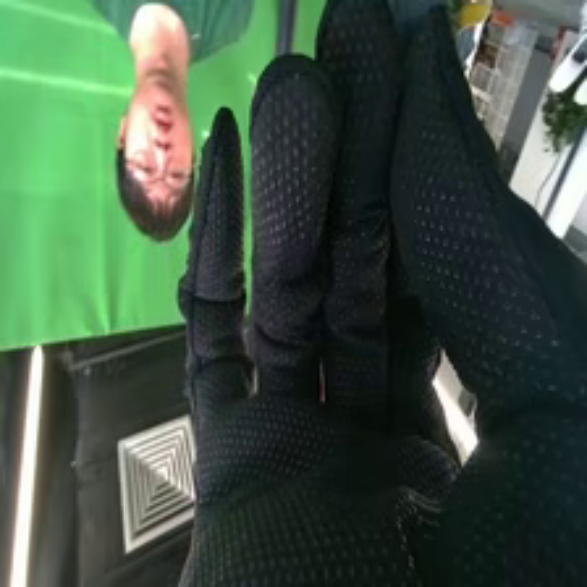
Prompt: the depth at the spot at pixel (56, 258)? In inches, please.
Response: 45.1

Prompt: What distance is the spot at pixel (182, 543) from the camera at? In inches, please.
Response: 82.1

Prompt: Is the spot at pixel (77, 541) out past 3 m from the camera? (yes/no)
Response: No

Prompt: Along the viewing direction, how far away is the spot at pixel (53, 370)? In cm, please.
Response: 263.8

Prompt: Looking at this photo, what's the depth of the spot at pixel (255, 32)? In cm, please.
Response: 113.2

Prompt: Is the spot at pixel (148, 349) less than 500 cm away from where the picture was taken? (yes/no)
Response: Yes

